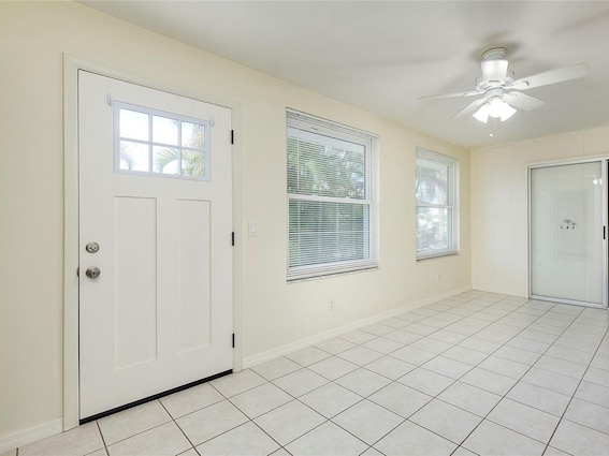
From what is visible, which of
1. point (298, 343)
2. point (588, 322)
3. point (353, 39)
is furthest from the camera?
point (588, 322)

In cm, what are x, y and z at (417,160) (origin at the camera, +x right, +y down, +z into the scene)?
(168, -100, 467)

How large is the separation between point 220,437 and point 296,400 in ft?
1.82

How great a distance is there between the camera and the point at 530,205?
492cm

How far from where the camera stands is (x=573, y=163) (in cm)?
449

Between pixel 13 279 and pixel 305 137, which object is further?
pixel 305 137

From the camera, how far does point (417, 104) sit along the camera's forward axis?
11.4 feet

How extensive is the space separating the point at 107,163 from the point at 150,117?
44 centimetres

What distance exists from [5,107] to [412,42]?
253 cm

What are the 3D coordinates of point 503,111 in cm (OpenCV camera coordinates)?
(165, -97, 257)

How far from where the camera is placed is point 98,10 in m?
2.04

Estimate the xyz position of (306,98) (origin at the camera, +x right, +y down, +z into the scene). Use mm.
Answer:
(28, -1292, 3178)

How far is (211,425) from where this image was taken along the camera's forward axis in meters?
1.95

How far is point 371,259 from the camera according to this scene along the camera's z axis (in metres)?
3.93

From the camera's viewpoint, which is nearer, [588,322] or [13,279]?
[13,279]

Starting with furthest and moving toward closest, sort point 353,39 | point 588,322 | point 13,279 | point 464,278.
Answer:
point 464,278 → point 588,322 → point 353,39 → point 13,279

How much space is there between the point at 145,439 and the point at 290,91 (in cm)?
287

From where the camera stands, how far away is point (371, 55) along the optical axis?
247 centimetres

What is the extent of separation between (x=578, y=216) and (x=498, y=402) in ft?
12.7

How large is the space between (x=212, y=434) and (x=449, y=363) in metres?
1.98

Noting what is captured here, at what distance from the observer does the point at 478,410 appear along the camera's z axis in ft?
6.62

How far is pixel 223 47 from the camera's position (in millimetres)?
2440

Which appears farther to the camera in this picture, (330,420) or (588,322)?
(588,322)
